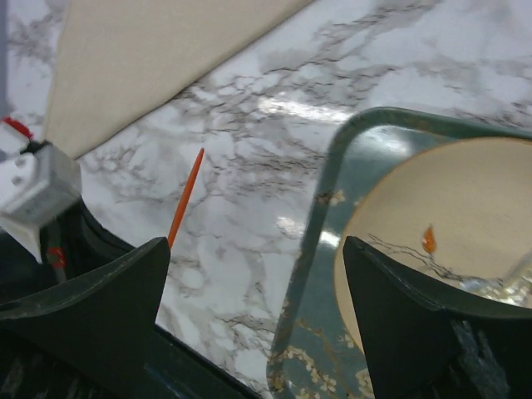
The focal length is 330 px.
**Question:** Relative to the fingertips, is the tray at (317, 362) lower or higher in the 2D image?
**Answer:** lower

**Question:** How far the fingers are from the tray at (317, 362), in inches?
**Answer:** 8.8 inches

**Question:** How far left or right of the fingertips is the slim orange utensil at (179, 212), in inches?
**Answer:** left 3.9 inches

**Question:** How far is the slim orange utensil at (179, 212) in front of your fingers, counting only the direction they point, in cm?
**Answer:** 16.4 centimeters

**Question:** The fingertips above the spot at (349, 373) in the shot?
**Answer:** yes

